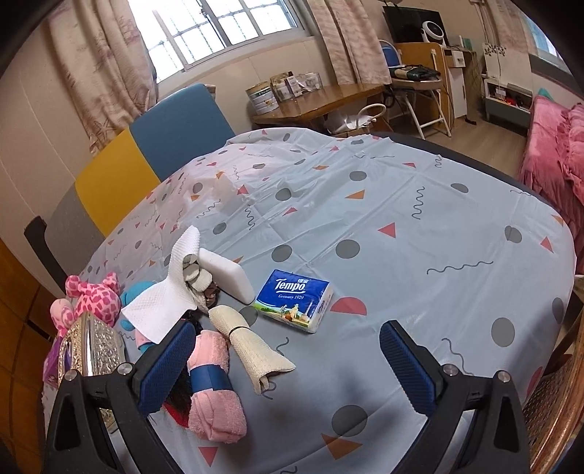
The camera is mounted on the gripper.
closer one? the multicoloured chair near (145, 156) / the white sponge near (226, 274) white sponge
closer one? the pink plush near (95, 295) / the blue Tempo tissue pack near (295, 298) blue Tempo tissue pack
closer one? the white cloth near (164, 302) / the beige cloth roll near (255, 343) beige cloth roll
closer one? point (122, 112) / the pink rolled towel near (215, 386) pink rolled towel near (215, 386)
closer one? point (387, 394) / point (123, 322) point (387, 394)
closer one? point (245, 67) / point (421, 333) point (421, 333)
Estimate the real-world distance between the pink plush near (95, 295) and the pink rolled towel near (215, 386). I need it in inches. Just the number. 13.8
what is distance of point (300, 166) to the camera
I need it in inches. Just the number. 18.1
